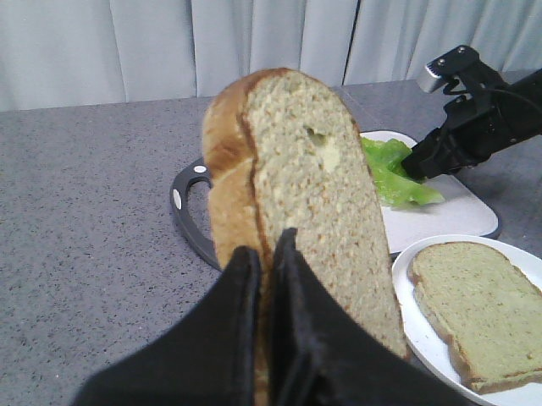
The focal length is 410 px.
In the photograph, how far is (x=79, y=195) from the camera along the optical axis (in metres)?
0.483

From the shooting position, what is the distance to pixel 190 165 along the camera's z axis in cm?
53.0

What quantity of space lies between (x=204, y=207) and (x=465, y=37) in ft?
2.137

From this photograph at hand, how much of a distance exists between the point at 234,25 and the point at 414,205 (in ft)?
1.311

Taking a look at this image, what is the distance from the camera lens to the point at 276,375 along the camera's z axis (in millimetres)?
96

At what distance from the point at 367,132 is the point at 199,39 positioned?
29.9cm

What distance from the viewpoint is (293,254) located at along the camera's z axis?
113mm

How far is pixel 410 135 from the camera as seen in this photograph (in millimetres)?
646

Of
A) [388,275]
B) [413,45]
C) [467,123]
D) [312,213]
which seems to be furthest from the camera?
[413,45]

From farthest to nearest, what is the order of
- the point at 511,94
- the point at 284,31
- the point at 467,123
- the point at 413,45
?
1. the point at 413,45
2. the point at 284,31
3. the point at 467,123
4. the point at 511,94

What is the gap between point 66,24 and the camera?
596 millimetres

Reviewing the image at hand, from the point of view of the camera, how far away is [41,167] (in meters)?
0.525

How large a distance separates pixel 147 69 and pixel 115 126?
112 mm

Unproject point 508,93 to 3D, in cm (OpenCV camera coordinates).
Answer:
(22.4, -8.6, 39.7)

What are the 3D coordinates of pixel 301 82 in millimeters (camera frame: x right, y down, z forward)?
(11, -37, 153)

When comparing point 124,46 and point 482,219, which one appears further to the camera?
point 124,46

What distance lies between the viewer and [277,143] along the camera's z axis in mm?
133

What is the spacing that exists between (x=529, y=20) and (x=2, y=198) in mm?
964

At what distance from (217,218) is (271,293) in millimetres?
29

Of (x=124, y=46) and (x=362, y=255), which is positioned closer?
(x=362, y=255)

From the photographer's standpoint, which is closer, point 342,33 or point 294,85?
point 294,85

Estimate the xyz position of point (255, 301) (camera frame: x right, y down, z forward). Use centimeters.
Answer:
(-0.4, 2.8, 9.8)

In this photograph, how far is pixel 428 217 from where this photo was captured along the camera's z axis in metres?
0.474
